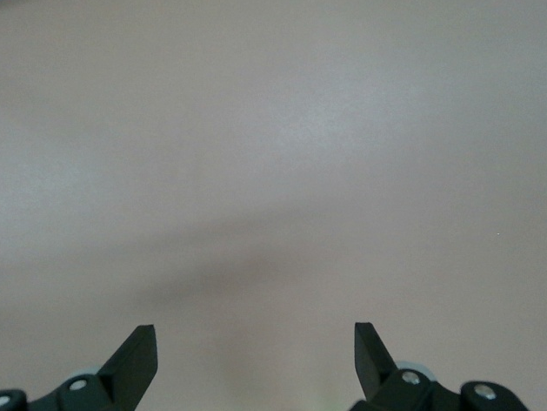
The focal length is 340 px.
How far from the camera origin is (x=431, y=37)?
1.899 feet

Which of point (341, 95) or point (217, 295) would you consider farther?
point (217, 295)

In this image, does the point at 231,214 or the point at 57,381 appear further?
the point at 57,381

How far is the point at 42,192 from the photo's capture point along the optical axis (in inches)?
25.37

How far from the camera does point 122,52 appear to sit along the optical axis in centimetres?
60.5

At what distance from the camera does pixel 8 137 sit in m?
0.633

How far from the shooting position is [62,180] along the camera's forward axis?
0.640m

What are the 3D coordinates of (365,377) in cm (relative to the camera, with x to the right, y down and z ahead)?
(3.7, 6.8, 13.2)

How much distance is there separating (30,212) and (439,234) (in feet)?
2.574

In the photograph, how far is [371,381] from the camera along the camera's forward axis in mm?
122

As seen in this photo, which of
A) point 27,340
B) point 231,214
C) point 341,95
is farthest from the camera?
point 27,340

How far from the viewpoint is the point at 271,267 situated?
0.647 m

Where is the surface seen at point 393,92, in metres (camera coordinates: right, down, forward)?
(0.213, -0.200, 0.594)

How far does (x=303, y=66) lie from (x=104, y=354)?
0.683 meters

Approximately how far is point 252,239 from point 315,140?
0.712 feet

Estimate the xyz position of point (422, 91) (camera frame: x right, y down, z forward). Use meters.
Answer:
(0.264, -0.202, 0.592)

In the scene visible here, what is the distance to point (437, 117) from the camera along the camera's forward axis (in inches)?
23.48

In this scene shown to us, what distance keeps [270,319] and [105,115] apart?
49.6 cm

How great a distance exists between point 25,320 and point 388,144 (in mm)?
792

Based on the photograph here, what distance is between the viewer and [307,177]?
62.2 cm

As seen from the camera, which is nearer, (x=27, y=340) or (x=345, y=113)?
(x=345, y=113)

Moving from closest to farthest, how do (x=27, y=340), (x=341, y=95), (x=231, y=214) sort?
1. (x=341, y=95)
2. (x=231, y=214)
3. (x=27, y=340)

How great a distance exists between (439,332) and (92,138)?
76.1 centimetres
